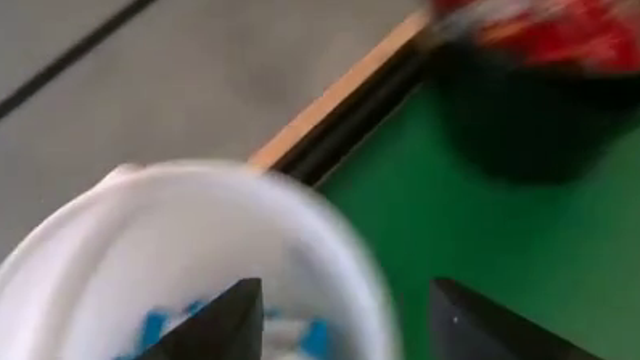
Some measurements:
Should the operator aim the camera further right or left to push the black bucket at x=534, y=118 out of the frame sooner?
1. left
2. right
1
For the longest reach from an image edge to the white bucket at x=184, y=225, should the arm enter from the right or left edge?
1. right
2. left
1
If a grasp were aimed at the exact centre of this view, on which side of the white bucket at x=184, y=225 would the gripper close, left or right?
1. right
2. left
1
